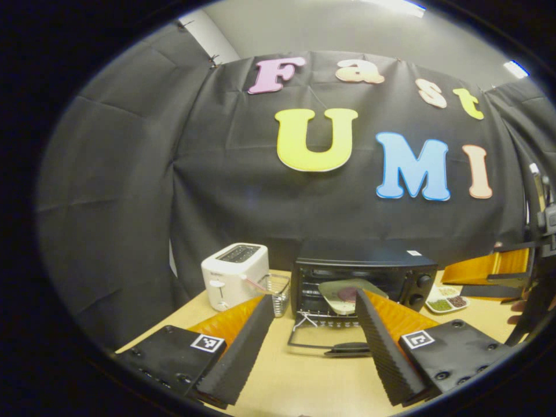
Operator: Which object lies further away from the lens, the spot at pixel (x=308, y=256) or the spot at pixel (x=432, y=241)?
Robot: the spot at pixel (x=432, y=241)
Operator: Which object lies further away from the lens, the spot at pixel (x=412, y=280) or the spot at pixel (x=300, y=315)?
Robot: the spot at pixel (x=300, y=315)
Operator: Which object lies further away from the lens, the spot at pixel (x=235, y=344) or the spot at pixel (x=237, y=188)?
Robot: the spot at pixel (x=237, y=188)
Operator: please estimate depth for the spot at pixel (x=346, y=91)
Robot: 26 inches
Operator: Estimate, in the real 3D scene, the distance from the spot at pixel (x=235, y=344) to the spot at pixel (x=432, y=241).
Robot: 33 inches
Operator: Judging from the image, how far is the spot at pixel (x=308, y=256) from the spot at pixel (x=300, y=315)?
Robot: 7 inches
